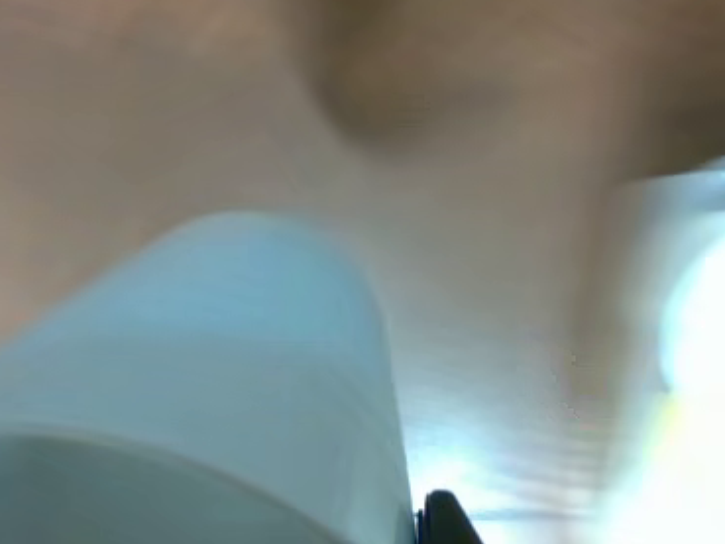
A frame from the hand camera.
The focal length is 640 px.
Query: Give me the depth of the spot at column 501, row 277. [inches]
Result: It's about 11in away.
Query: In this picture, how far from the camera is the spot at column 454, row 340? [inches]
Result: Estimated at 11in.
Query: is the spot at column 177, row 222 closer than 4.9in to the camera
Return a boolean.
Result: false
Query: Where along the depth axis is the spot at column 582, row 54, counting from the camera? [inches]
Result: I'd say 10in.
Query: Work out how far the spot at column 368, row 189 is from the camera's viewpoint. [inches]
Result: Roughly 10in from the viewpoint.
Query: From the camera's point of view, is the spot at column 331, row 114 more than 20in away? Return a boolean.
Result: false
